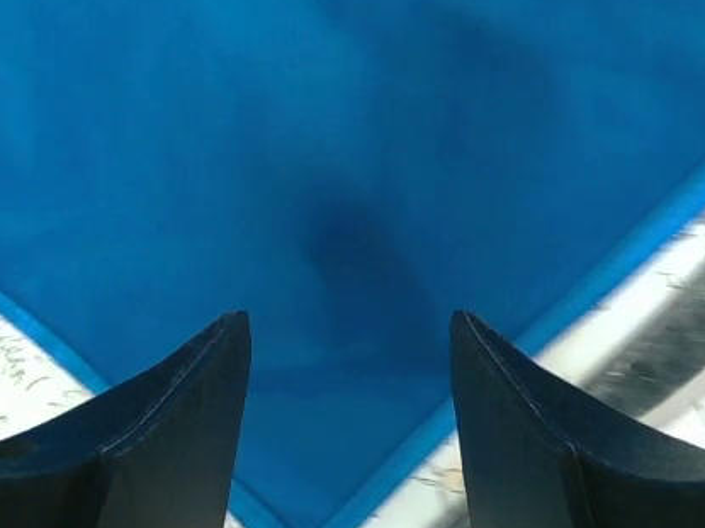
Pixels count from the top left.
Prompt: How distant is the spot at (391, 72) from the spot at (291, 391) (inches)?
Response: 4 in

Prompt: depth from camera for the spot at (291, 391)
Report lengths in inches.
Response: 8 in

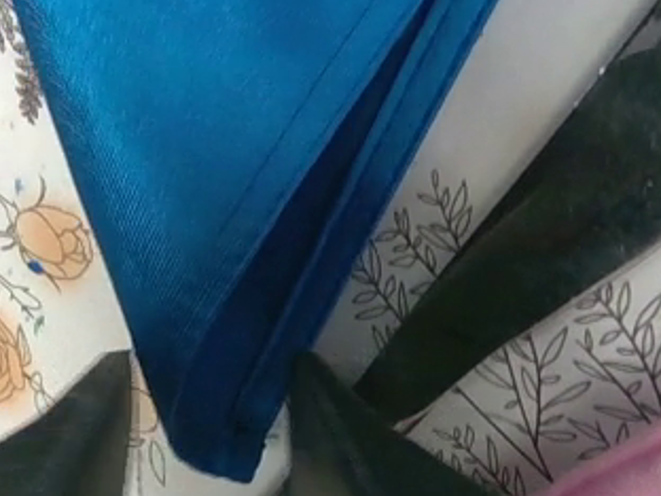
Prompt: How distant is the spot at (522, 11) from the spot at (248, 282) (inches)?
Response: 2 in

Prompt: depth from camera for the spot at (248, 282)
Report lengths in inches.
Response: 5 in

